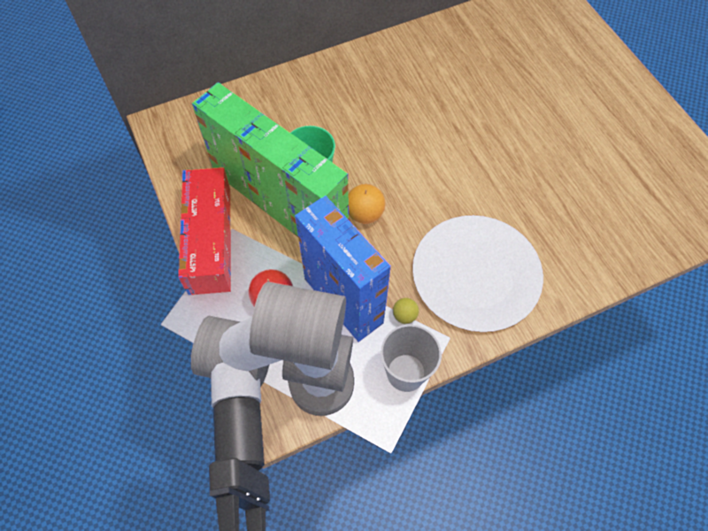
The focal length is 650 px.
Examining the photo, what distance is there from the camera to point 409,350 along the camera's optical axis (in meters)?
1.014

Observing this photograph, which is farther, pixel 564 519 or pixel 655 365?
pixel 655 365

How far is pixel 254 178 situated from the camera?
42.17 inches

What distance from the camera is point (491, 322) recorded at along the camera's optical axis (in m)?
1.046

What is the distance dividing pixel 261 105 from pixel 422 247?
1.447 feet

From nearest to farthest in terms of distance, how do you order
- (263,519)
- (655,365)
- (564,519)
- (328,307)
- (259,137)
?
(328,307) < (263,519) < (259,137) < (564,519) < (655,365)

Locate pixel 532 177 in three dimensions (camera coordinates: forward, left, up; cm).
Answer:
(119.2, -32.9, 16.2)

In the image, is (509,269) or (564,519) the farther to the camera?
(564,519)

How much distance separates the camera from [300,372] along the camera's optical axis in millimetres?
869

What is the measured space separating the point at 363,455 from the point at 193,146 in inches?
34.22

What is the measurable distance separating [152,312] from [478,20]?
3.709 feet

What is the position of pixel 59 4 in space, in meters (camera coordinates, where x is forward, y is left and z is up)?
(2.345, 1.068, 0.946)

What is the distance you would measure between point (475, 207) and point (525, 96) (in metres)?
0.287

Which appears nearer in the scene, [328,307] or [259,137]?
[328,307]

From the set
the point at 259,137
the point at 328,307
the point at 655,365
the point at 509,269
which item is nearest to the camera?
the point at 328,307

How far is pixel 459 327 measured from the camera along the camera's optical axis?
104.0 cm

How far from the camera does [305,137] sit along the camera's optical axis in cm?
113.8

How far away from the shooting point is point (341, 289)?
940 mm

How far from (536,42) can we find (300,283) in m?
0.730

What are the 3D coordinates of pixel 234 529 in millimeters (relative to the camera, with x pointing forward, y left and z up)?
(672, 125, -275)

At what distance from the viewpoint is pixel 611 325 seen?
1782 millimetres

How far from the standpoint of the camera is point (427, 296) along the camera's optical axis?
1.066 meters

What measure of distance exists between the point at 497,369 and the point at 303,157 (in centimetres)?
98.1
